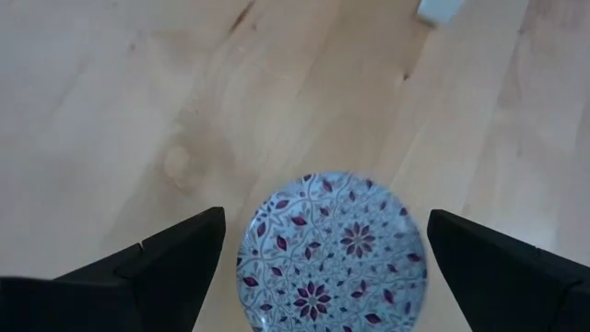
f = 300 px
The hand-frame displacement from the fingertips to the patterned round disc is 0.0 inches right, 0.1 inches down and 0.7 inches back.
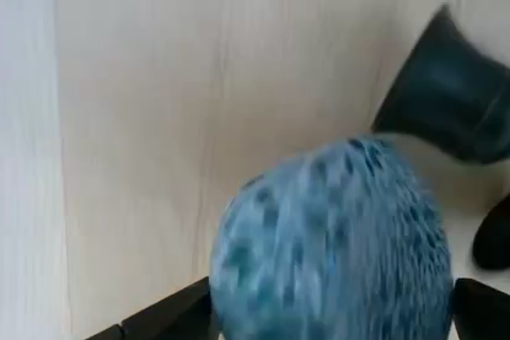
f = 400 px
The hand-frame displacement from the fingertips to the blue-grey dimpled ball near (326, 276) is 0.2 inches left, 0.7 inches up and 1.0 inches back.
